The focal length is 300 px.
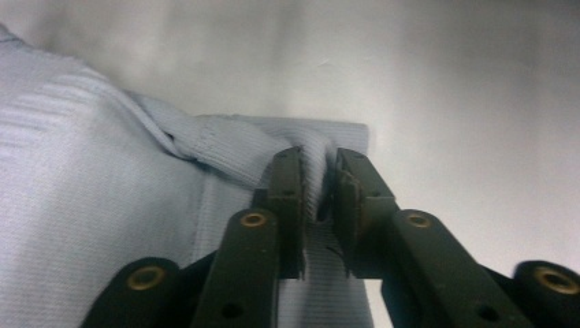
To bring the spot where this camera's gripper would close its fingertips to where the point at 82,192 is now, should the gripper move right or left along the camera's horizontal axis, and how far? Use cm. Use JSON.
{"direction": "left", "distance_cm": 7.5}

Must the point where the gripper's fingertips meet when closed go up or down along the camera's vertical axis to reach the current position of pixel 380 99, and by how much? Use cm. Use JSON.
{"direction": "up", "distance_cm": 3.7}

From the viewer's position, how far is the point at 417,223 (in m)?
0.07

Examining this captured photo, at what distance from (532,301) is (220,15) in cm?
15.4

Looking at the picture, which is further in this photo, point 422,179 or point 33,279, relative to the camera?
point 422,179

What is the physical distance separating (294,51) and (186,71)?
0.169 feet

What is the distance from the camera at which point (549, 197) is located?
12.3cm

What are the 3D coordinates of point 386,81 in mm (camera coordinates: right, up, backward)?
(44, 38, -136)

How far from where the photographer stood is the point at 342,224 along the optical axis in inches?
3.39

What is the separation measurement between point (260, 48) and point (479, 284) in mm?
126

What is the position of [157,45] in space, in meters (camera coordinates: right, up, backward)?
(-0.063, 0.057, -0.142)

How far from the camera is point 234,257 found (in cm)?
6.2

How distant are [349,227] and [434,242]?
0.075ft

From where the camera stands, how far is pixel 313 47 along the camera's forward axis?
0.14 meters

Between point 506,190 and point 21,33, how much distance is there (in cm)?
23.7

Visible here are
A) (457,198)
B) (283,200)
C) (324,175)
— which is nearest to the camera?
(283,200)

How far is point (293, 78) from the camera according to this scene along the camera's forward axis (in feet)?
0.45

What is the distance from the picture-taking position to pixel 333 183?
0.10 metres

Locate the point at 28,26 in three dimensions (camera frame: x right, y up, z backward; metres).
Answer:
(-0.129, 0.068, -0.146)

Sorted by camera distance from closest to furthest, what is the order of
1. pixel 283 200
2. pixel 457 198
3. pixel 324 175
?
1. pixel 283 200
2. pixel 324 175
3. pixel 457 198

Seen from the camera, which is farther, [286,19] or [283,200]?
[286,19]

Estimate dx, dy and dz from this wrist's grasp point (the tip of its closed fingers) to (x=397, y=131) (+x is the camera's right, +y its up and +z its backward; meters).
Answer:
(0.038, 0.022, -0.017)

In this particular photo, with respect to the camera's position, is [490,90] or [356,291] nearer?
[356,291]

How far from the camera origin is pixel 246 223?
0.238 feet

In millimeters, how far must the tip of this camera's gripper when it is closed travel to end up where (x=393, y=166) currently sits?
38

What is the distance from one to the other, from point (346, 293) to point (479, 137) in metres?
0.09

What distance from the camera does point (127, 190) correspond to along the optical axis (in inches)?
3.78
